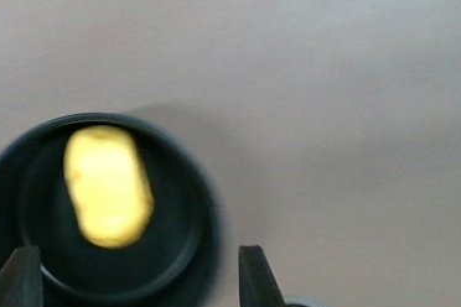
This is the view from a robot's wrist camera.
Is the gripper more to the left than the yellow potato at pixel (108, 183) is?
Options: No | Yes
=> No
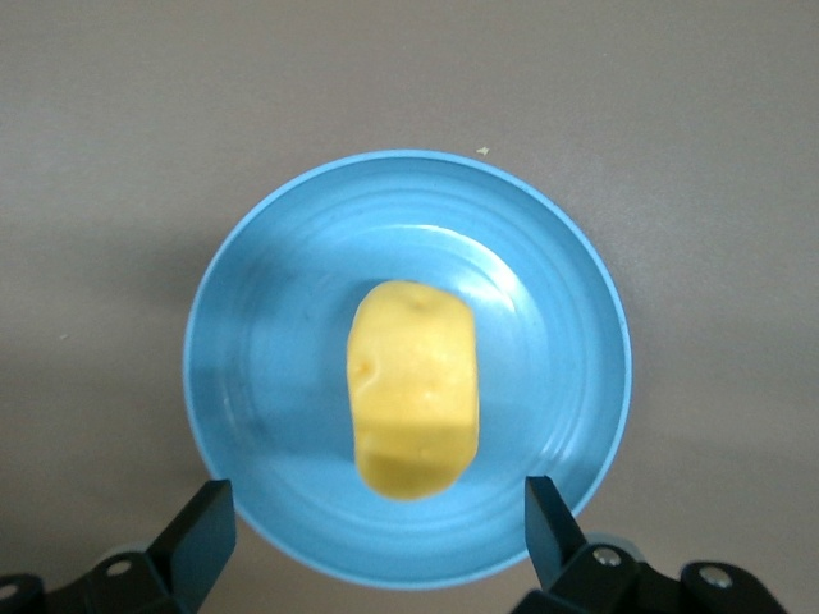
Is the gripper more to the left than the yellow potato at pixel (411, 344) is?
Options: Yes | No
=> Yes
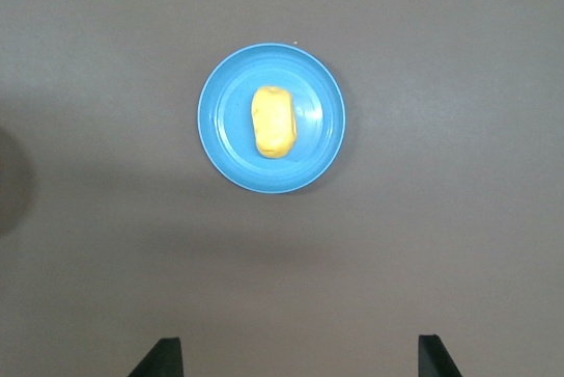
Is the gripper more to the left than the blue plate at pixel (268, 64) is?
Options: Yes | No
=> No
